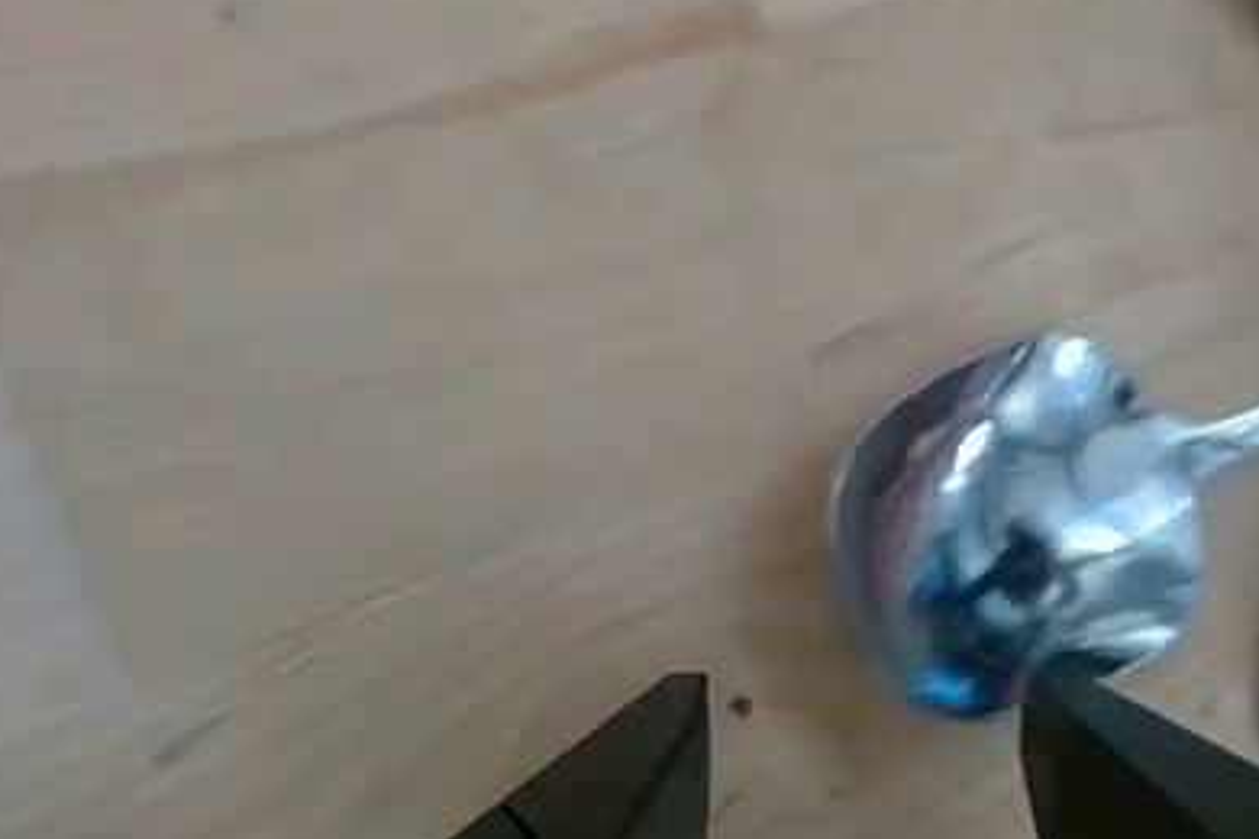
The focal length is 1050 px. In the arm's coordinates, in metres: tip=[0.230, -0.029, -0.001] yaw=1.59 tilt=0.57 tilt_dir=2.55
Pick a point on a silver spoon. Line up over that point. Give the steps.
Silver spoon: pixel (1015, 495)
Where the gripper would land: (820, 697)
Error right in the picture ≈ 0.013 m
Error up in the picture ≈ 0.021 m
Picture right, in the arm's axes = (cos(yaw), sin(yaw)) = (cos(1.59), sin(1.59)) = (-0.019, 1.000)
Picture up, in the arm's axes = (-sin(yaw), cos(yaw)) = (-1.000, -0.019)
Move = error right × picture right + error up × picture up = 0.013 × (-0.019, 1.000) + 0.021 × (-1.000, -0.019) = (-0.021, 0.013) m
New position = tip + move = (0.230, -0.029) + (-0.021, 0.013) = (0.209, -0.016) m
Length of the move = √((-0.021)² + 0.013²) = 0.025 m
Lined up to begin with (within 0.02 m)? 0.025 ≥ 0.02, so no
